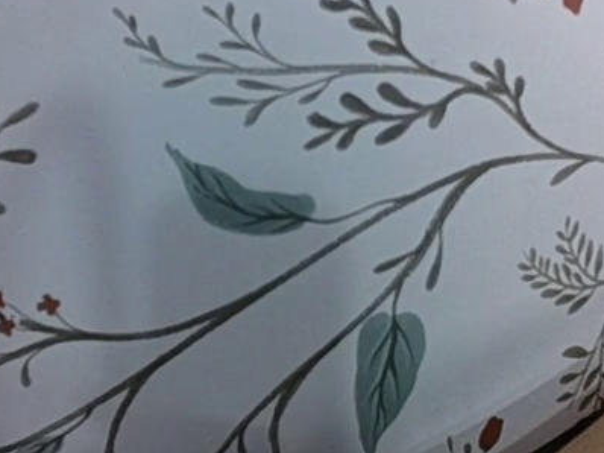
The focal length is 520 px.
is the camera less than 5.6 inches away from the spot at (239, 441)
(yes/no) yes
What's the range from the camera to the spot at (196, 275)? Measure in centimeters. 9.2 centimeters
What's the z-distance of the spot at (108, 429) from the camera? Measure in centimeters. 9.2 centimeters
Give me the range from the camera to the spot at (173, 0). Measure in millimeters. 87 millimeters
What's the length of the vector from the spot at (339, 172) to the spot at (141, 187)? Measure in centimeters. 3.6 centimeters
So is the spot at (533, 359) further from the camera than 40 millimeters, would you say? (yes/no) yes
